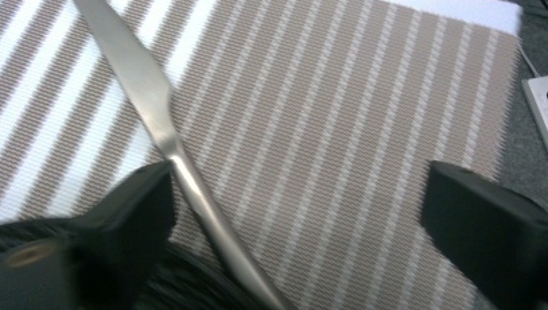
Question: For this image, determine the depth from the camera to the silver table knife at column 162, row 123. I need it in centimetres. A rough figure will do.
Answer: Somewhere near 14 cm.

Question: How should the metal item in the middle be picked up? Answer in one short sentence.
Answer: Grip it firmly by the narrow handle nearer the gripper, keeping the blade pointed away from people.

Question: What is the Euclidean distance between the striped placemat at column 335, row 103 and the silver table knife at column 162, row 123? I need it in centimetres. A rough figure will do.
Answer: Close to 8 cm.

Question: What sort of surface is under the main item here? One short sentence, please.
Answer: It is a woven-looking mat with grey-brown and whitish stripes.

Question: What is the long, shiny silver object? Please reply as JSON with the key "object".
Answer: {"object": "table knife"}

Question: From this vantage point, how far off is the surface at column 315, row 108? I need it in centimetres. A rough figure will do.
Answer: Roughly 14 cm.

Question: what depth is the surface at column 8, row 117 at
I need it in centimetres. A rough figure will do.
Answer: 14 cm from the camera.

